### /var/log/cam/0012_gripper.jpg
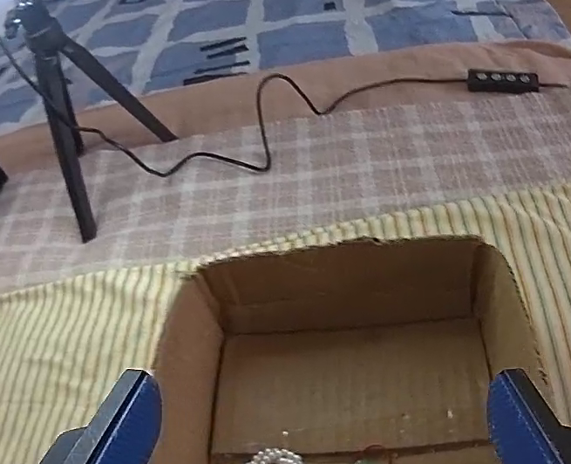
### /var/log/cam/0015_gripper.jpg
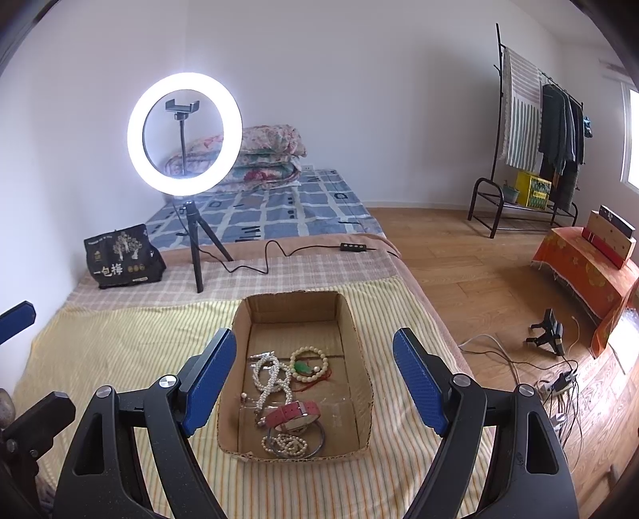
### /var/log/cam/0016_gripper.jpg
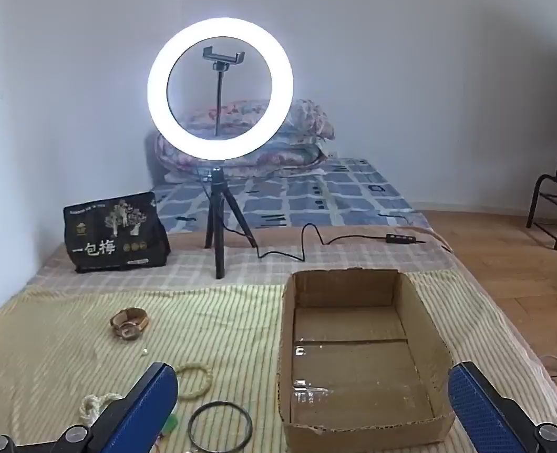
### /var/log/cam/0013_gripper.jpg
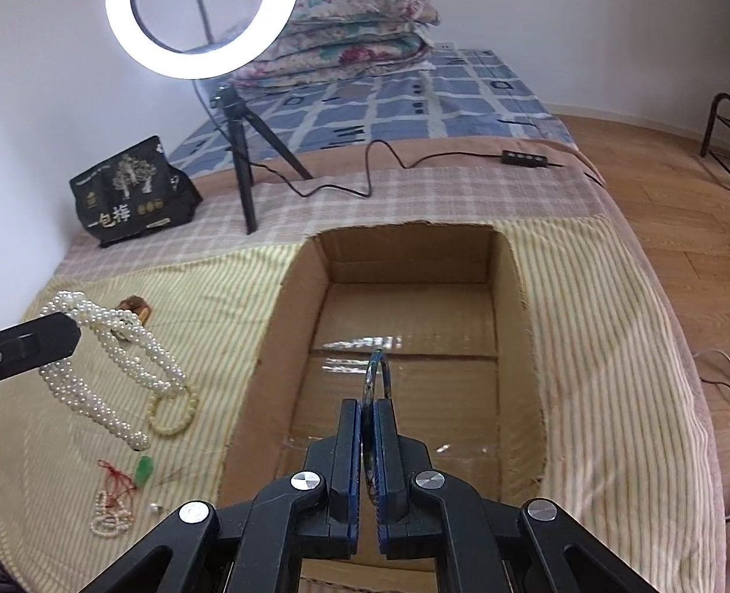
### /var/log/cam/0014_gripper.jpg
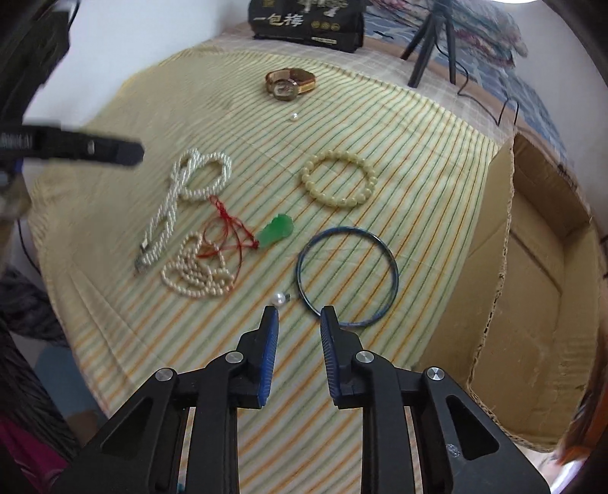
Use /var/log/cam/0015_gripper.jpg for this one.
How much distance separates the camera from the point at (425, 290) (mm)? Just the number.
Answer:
1006
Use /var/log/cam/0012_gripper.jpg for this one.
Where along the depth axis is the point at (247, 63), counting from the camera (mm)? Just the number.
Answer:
617
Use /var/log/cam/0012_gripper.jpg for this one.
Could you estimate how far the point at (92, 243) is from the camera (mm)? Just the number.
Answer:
425
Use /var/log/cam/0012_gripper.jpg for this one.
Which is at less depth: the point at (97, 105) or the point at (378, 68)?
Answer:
point at (378, 68)
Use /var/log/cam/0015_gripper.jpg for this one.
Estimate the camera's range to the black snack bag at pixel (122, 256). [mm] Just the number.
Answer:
494
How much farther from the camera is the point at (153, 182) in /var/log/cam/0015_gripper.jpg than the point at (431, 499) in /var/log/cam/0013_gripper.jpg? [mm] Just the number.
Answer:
352
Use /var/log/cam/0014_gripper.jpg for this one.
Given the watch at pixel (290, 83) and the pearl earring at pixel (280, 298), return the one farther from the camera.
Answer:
watch
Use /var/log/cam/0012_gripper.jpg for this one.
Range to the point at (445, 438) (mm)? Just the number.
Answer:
249
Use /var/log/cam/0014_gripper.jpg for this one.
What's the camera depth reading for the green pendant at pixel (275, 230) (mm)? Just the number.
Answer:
178
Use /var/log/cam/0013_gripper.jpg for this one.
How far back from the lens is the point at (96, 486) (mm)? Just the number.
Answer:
243
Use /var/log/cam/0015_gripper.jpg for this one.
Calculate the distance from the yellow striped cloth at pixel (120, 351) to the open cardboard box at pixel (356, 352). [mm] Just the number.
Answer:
439
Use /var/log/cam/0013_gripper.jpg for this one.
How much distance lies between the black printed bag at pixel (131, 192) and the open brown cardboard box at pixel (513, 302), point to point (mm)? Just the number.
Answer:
571
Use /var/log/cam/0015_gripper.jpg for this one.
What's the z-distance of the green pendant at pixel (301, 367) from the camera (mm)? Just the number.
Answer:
344
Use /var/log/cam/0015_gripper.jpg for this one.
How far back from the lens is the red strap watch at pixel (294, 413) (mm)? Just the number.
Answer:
232
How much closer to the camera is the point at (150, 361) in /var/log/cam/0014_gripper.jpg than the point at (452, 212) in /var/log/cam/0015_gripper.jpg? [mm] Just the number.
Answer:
1642
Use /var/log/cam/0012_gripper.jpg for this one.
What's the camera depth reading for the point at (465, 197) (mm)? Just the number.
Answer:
375
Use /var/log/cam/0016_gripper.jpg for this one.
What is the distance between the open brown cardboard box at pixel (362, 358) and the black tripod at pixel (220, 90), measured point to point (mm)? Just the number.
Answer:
478
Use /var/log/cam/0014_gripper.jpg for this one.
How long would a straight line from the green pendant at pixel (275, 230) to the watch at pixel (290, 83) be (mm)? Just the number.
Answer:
200
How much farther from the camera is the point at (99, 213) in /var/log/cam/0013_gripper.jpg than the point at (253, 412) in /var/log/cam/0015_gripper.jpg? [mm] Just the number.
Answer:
214
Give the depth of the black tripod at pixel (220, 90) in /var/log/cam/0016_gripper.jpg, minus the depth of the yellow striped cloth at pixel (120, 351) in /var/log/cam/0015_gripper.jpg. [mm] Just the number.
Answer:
179
